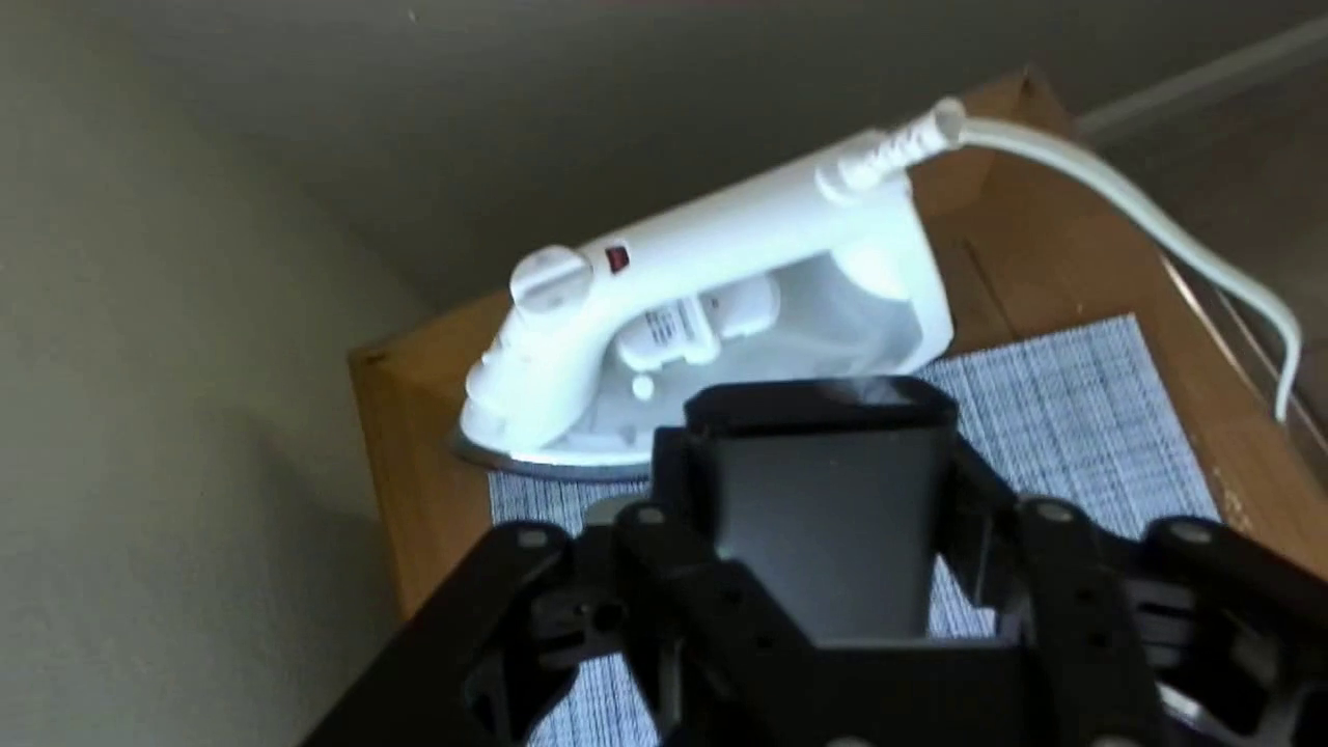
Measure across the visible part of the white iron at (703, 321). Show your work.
Real span ≈ 21.7 cm
Endpoints: (463, 408), (927, 241)
Span in pixels = √((927 - 463)² + (408 - 241)²) = 493 px
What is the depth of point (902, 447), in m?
0.139
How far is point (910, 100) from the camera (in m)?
0.819
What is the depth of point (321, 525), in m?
0.480
